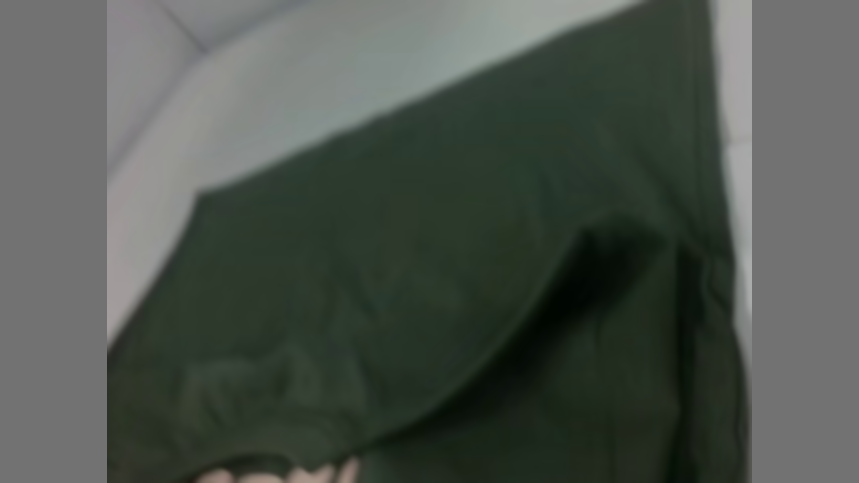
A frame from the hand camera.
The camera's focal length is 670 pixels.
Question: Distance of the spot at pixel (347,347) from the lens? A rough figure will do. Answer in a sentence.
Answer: From the lens, the spot at pixel (347,347) is about 16 inches away.

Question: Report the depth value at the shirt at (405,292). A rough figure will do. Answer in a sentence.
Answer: The depth at the shirt at (405,292) is 16 inches.

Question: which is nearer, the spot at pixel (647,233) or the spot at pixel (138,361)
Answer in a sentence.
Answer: Comparing the spot at pixel (647,233) with the spot at pixel (138,361), the nearer to the camera is the spot at pixel (647,233).

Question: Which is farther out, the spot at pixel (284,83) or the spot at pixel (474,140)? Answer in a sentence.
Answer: From the camera's viewpoint, the farther of the spot at pixel (284,83) and the spot at pixel (474,140) is the spot at pixel (284,83).

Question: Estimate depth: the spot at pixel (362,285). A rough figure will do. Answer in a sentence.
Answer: The spot at pixel (362,285) is at a depth of 18 inches.

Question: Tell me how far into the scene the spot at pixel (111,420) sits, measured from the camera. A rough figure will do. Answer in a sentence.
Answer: The spot at pixel (111,420) is at a depth of 20 inches.

